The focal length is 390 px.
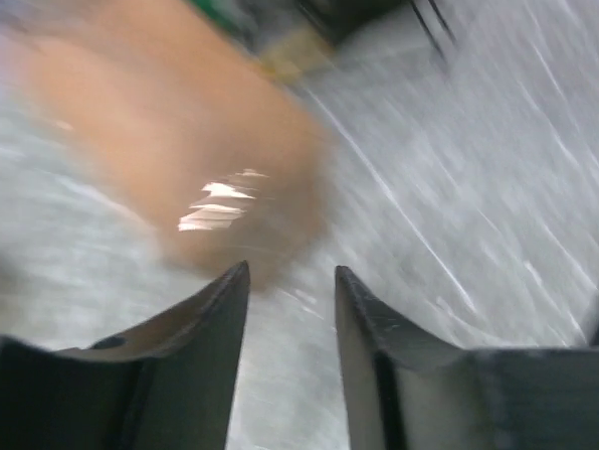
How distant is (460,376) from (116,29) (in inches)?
9.90

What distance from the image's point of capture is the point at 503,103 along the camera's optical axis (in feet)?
1.610

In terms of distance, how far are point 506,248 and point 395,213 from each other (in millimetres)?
126

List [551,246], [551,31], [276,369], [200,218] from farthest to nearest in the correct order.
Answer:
[551,31], [551,246], [276,369], [200,218]

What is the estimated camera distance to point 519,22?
1.768 ft

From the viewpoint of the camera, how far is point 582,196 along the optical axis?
44.9 cm

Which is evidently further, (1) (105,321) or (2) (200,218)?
(1) (105,321)

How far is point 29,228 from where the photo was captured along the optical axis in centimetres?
42.2

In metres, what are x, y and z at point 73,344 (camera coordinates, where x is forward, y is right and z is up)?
(0.383, -0.220, -0.117)

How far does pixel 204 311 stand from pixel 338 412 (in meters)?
0.317

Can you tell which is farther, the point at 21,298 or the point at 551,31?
the point at 551,31

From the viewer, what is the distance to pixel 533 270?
0.417 meters

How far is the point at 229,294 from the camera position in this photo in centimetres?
11.2

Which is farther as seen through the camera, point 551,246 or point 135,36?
point 551,246

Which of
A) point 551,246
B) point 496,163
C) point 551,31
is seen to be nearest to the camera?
point 551,246

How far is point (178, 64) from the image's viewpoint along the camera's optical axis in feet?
0.700

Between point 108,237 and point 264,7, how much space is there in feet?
1.186

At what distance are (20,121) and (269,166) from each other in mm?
420

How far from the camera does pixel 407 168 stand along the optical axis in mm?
456

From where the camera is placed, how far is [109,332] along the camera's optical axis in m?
0.387

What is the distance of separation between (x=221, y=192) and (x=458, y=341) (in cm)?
30.6

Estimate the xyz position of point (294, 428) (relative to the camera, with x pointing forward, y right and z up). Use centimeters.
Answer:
(36.1, -0.4, -18.8)

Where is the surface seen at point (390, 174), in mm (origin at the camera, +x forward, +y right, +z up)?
(452, 105, 58)
